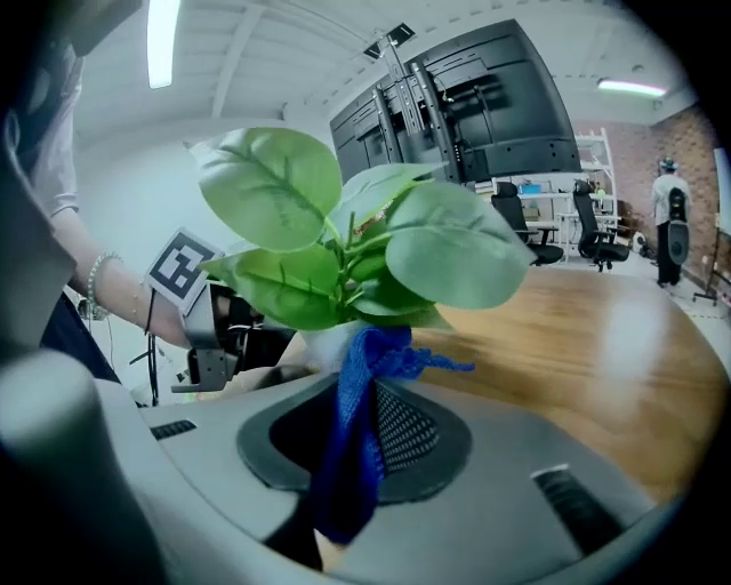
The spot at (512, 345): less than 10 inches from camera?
Yes
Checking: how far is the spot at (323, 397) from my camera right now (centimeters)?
8.2
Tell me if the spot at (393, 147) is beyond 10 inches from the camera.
Yes
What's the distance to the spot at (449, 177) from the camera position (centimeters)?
48.1
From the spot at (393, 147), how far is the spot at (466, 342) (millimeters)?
735
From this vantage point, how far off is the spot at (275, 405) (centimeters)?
6.3
